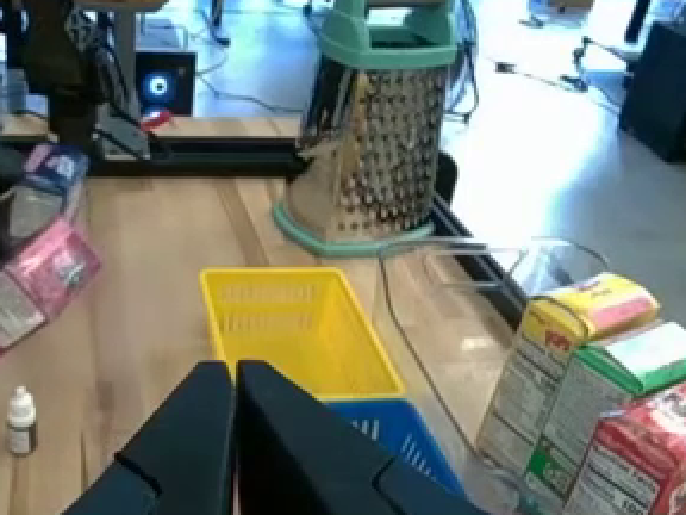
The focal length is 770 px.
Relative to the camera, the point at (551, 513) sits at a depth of 0.48 meters.
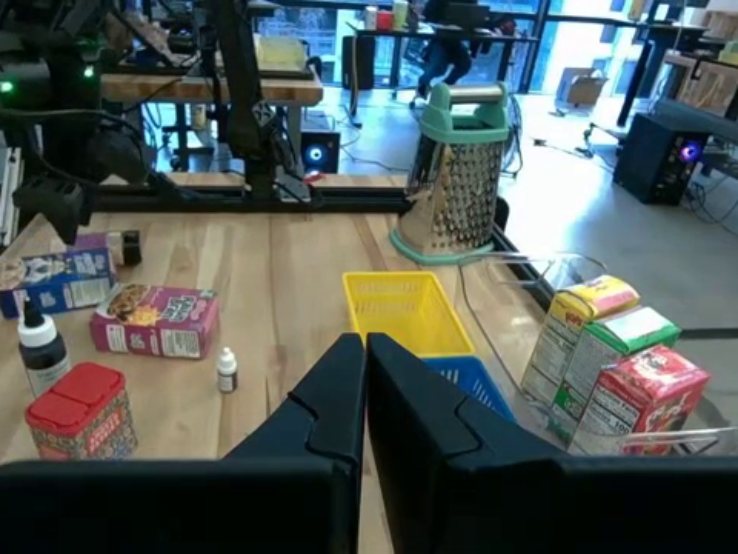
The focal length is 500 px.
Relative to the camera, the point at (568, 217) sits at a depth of 3.08 meters.
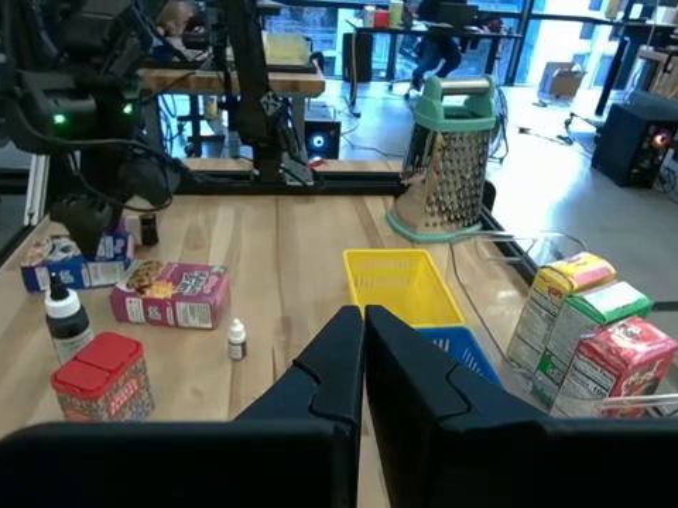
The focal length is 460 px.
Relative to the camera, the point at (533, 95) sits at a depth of 4.69 meters.
